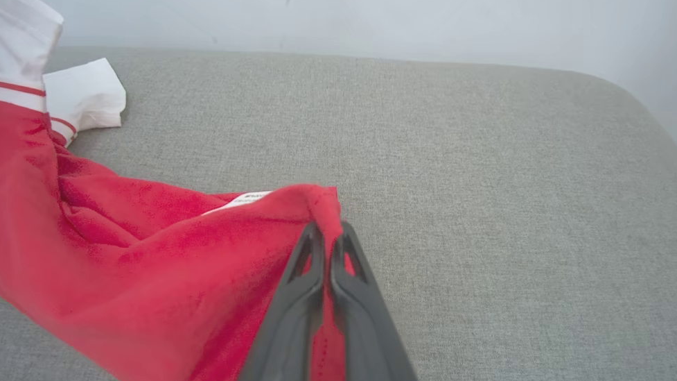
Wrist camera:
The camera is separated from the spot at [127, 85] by 31.1 centimetres.
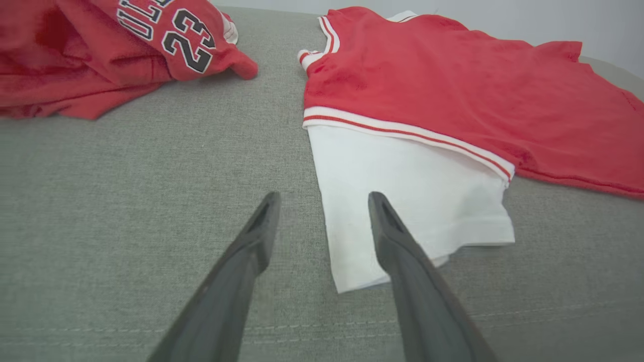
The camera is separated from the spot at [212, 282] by 6.5 centimetres.
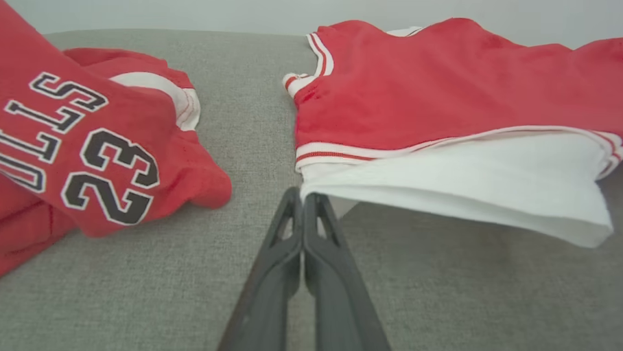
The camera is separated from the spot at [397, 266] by 15.8 centimetres.
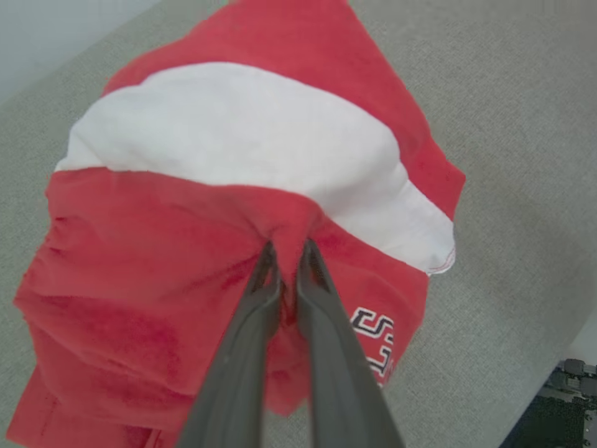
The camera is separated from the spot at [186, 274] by 10.8 centimetres.
